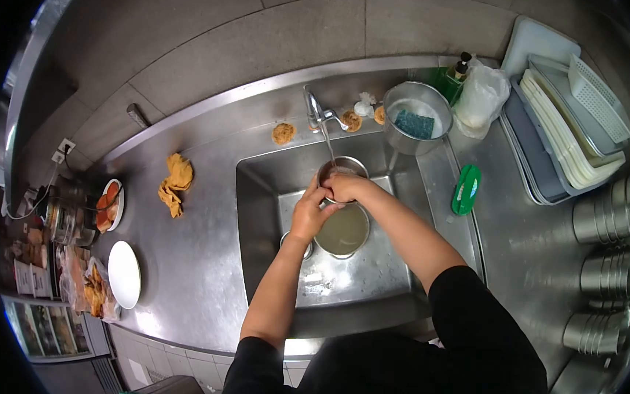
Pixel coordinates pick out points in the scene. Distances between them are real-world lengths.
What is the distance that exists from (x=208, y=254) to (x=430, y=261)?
0.563 metres

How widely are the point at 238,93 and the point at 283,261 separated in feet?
1.389

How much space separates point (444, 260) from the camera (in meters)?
0.323

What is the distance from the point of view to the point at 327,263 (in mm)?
869

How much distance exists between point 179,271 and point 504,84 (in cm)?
108.5

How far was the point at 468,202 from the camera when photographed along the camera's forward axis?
45.0 centimetres

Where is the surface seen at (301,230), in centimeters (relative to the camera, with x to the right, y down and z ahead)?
(-3.0, 7.1, 47.4)

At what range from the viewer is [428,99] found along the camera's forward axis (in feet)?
1.693

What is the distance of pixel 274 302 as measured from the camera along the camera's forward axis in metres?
0.372

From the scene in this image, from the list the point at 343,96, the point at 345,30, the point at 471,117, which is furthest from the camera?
the point at 343,96

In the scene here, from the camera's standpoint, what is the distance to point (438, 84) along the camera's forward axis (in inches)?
20.46

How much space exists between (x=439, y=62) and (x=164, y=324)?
46.35 inches

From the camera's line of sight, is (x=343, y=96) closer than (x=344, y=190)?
No

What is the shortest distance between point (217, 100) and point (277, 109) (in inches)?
7.29

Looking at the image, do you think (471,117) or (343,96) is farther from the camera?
(343,96)

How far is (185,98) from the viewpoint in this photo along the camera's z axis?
0.507 metres

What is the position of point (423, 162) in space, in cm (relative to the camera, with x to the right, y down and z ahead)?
(28.7, -9.2, 54.4)

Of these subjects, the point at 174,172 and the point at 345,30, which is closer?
the point at 345,30

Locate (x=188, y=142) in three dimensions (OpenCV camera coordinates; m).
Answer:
(-0.464, -0.196, 0.711)

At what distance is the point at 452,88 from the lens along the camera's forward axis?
50.0 centimetres

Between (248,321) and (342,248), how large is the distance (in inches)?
60.93

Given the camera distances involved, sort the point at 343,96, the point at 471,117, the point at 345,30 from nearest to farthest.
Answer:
1. the point at 345,30
2. the point at 471,117
3. the point at 343,96

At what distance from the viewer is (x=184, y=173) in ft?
2.105
